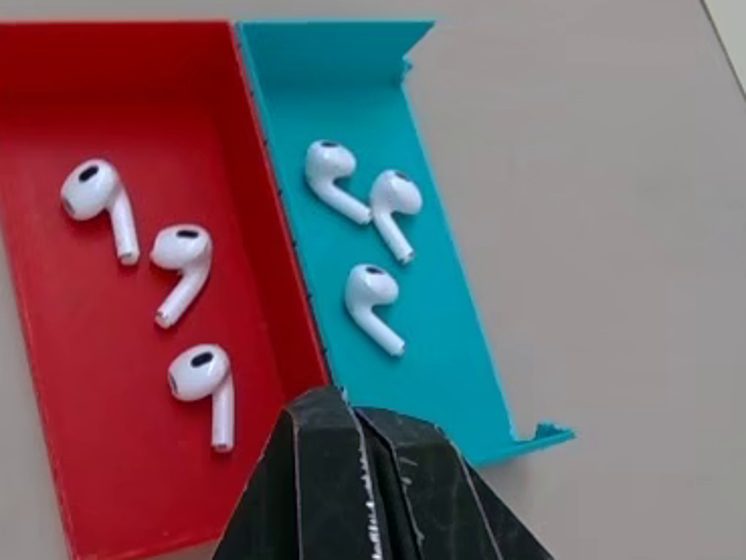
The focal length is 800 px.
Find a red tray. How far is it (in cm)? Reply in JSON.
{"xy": [148, 98], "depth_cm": 25.5}
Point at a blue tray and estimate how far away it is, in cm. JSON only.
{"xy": [328, 77], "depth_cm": 27.9}
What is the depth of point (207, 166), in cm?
25.8
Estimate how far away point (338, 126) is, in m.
0.280
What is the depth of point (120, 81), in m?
0.247
